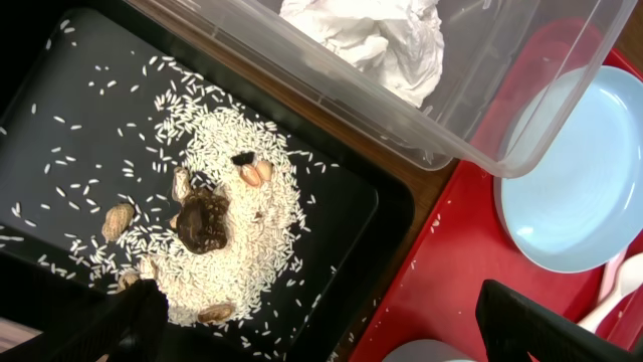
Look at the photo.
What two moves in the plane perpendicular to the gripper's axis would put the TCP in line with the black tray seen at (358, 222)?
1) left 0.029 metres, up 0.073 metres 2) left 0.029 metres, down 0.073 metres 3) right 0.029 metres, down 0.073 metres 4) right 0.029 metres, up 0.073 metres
3
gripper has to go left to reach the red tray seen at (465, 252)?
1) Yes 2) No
2
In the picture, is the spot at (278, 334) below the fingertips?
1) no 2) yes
2
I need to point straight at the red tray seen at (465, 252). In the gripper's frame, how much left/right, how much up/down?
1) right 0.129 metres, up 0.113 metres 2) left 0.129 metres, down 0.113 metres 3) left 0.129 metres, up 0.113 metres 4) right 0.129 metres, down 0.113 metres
4
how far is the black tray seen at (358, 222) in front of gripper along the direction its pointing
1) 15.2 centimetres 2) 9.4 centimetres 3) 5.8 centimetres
1
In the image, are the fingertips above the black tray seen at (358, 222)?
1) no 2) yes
1
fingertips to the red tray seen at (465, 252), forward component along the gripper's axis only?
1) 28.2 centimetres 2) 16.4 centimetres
2
